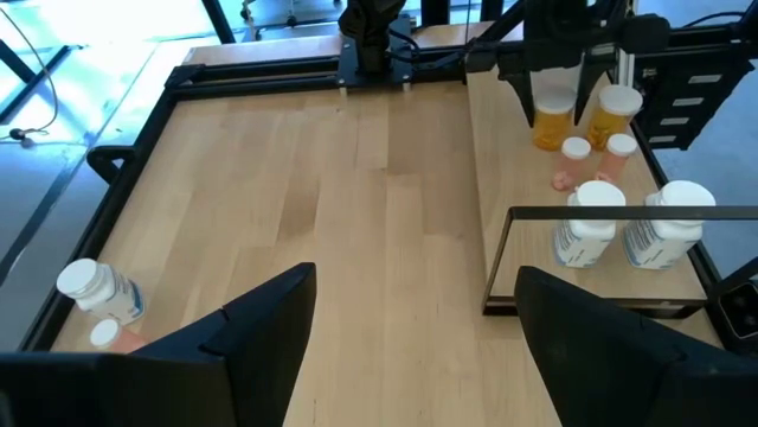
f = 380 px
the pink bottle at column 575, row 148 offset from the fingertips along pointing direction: 297 millimeters
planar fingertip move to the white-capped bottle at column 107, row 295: Left: 301 millimeters / down: 159 millimeters
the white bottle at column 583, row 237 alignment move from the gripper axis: Right: 169 millimeters / down: 78 millimeters
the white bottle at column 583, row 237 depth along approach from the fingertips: 219 millimeters
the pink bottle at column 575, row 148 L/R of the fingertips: Right
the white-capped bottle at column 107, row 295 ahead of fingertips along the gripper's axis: 250 millimeters
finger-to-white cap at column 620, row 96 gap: 436 millimeters
